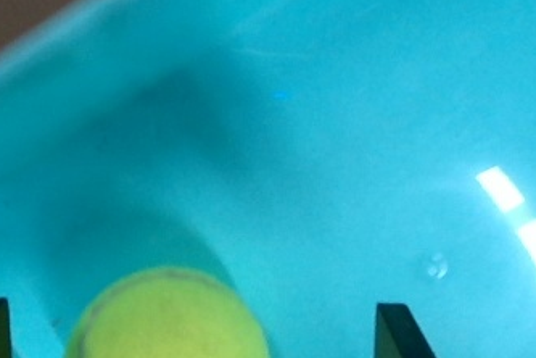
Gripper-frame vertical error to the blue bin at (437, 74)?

2.3 inches up

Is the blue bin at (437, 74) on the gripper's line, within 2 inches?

nope

